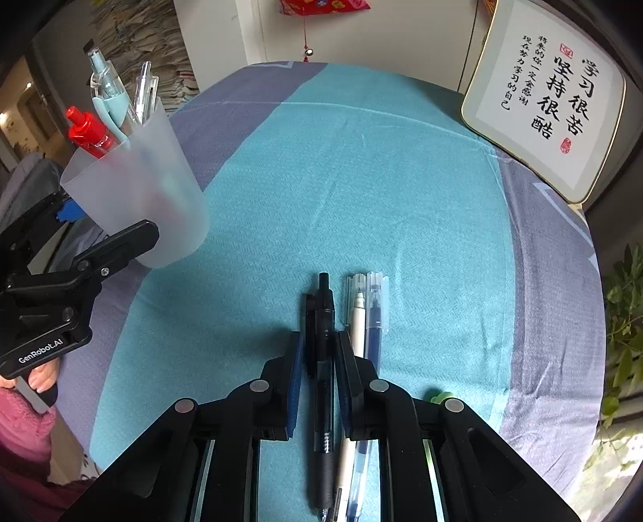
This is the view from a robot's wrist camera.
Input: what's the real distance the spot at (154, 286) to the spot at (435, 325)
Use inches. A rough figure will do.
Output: Approx. 7 in.
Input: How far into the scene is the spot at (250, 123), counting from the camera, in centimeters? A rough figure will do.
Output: Approx. 22 cm.
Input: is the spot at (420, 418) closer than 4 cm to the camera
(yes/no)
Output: No.
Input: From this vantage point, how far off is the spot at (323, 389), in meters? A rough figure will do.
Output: Approx. 0.11 m.
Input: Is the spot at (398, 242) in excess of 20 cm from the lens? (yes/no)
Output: No.
